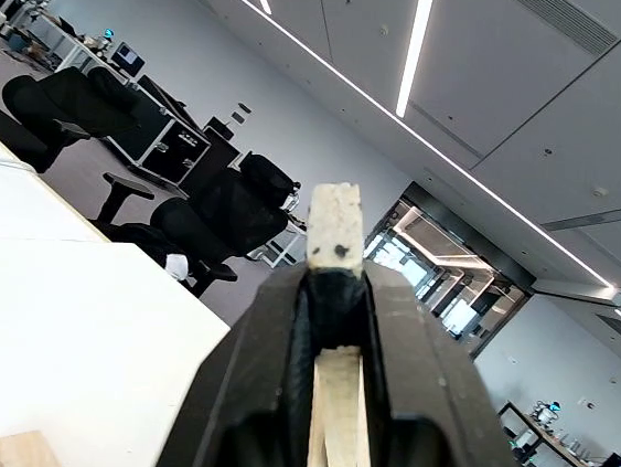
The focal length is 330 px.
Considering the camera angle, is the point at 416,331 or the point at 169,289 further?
the point at 169,289

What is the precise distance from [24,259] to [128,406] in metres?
0.261

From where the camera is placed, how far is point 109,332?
0.469 metres

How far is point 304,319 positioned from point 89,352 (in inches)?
17.78

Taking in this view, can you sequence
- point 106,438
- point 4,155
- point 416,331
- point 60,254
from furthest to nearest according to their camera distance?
1. point 4,155
2. point 60,254
3. point 106,438
4. point 416,331

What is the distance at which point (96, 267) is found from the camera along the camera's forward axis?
577mm

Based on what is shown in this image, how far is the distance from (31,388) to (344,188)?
1.327 ft

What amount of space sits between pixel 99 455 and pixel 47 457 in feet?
0.202

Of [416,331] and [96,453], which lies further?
[96,453]

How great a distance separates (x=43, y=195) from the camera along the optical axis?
671 millimetres

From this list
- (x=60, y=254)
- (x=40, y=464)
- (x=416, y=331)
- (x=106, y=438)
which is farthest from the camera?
(x=60, y=254)

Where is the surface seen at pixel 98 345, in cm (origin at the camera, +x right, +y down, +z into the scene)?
(-26.8, 14.2, 43.9)

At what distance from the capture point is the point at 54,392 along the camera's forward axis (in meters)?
0.346

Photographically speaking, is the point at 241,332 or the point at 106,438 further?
the point at 106,438

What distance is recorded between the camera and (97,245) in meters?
0.638

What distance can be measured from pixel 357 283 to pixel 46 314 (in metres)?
0.490

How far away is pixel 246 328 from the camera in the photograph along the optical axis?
2.71 inches

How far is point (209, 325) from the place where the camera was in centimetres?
66.2

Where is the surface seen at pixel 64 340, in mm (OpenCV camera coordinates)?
(-288, 126, 409)

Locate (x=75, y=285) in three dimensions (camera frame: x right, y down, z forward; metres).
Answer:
(-0.340, 0.076, 0.508)

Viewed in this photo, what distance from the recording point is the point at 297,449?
0.200ft

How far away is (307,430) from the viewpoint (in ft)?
0.225

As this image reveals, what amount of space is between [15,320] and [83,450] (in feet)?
0.565
